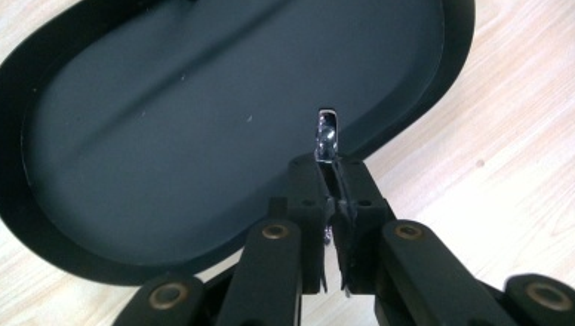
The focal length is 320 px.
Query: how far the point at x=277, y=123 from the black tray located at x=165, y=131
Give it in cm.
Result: about 7.0 cm
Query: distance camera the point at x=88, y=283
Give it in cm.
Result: about 19.7 cm
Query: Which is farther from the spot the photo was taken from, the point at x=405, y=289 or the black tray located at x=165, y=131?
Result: the black tray located at x=165, y=131
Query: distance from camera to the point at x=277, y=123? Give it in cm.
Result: about 20.9 cm
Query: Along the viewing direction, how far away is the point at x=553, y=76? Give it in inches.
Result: about 9.4 in
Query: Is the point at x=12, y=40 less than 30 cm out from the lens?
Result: yes
